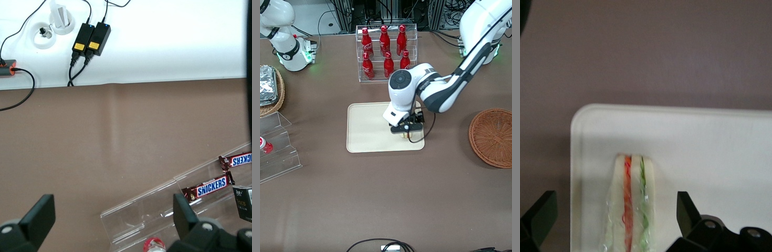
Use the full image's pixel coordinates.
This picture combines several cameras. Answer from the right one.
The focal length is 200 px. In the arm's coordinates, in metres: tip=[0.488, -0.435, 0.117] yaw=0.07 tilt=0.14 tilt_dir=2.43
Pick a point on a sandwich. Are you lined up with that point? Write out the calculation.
Sandwich: at (629, 207)
Where the gripper would land: (631, 163)
Offset right in the picture: about -0.004 m
Offset up in the picture: about -0.058 m
Picture right, in the arm's axes = (cos(yaw), sin(yaw)) = (cos(0.07), sin(0.07)) = (0.998, 0.070)
Picture up, in the arm's axes = (-sin(yaw), cos(yaw)) = (-0.070, 0.998)
Move = offset right * picture right + offset up * picture up = -0.004 * (0.998, 0.070) + (-0.058) * (-0.070, 0.998) = (0.000, -0.058) m
Goal = tip + move = (0.488, -0.435) + (0.000, -0.058) = (0.488, -0.493) m
Length of the move = sqrt(0.000^2 + (-0.058)^2) = 0.058 m
Lined up (within 0.02 m)? 0.058 >= 0.02, so no
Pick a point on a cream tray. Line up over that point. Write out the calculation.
Cream tray: at (726, 157)
Where the gripper would land: (631, 163)
Offset right in the picture: about 0.123 m
Offset up in the picture: about 0.005 m
Picture right, in the arm's axes = (cos(yaw), sin(yaw)) = (cos(0.07), sin(0.07)) = (0.998, 0.070)
Picture up, in the arm's axes = (-sin(yaw), cos(yaw)) = (-0.070, 0.998)
Move = offset right * picture right + offset up * picture up = 0.123 * (0.998, 0.070) + 0.005 * (-0.070, 0.998) = (0.122, 0.014) m
Goal = tip + move = (0.488, -0.435) + (0.122, 0.014) = (0.610, -0.421) m
Length of the move = sqrt(0.122^2 + 0.014^2) = 0.123 m
Lined up before the move (within 0.02 m)? 0.123 >= 0.02, so no
